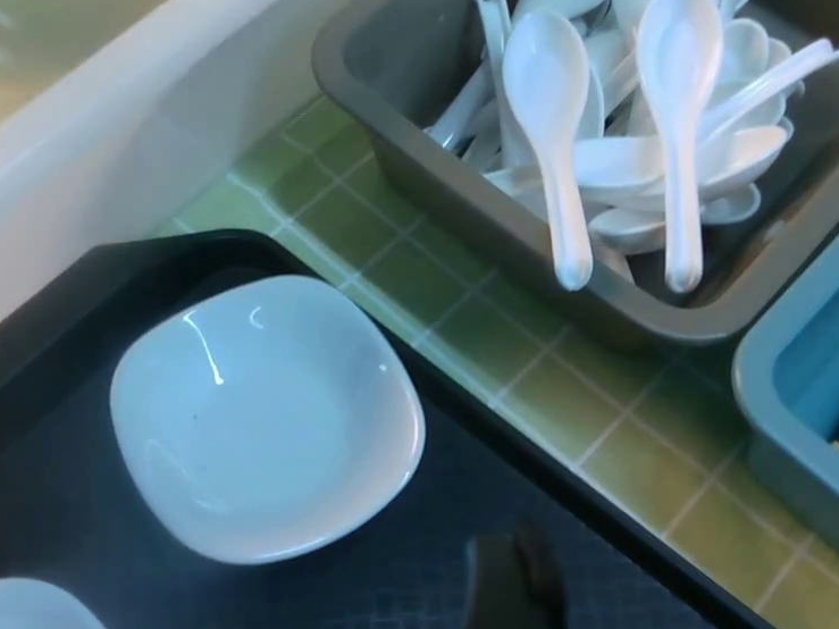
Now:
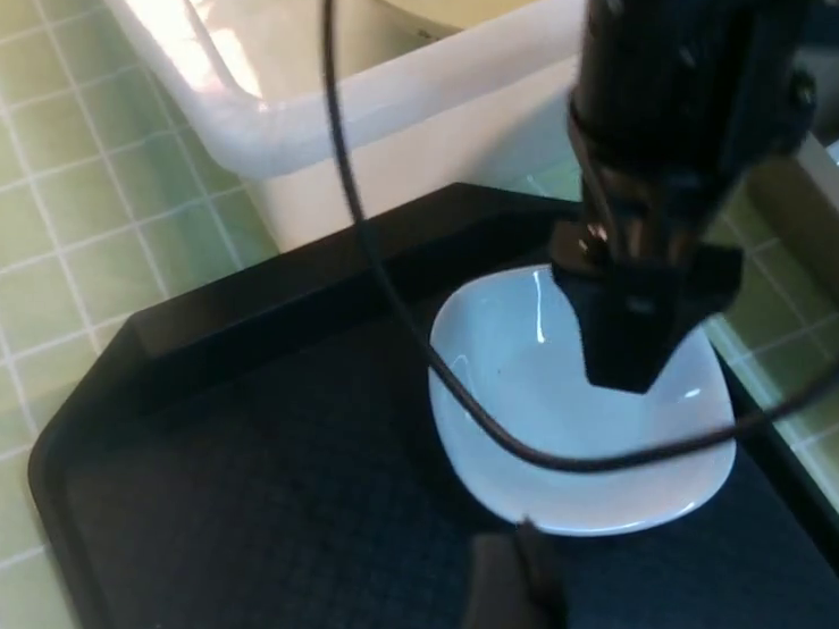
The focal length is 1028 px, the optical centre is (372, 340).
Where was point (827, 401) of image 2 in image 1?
[507, 351]
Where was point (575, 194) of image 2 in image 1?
[227, 229]
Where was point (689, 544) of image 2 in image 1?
[421, 527]
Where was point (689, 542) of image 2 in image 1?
[421, 525]
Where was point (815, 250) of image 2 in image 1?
[455, 217]
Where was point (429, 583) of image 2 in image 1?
out of view
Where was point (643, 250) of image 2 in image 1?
moved
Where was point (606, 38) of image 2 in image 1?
moved
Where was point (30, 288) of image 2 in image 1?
out of view
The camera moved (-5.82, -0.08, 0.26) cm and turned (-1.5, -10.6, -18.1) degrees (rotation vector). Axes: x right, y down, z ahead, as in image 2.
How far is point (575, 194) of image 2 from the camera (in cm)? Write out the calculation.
Same point in image 1: (227, 229)
Lens distortion: small
Corrected for the turn = (227, 229) rotated by (1.5, 10.6, 18.1) degrees = (461, 193)
Parallax in x = 461 - 575 = -114 px
Pixels from centre = 461 - 372 = 89 px
Depth = (focal length * move right - pixels from centre * move ahead) / parallax = (1028 * (-5.82) - 89 * 0.26) / (-114) = (-5982.96 - 23.14) / (-114) = -6006.1 / (-114) = 52.7 cm
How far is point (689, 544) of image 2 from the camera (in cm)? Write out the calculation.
Same point in image 1: (421, 527)
Lens distortion: small
Corrected for the turn = (421, 527) rotated by (1.5, 10.6, 18.1) degrees = (553, 540)
Parallax in x = 553 - 689 = -136 px
Pixels from centre = 553 - 372 = 181 px
Depth = (focal length * move right - pixels from centre * move ahead) / parallax = (1028 * (-5.82) - 181 * 0.26) / (-136) = (-5982.96 - 47.06) / (-136) = -6030.02 / (-136) = 44.3 cm
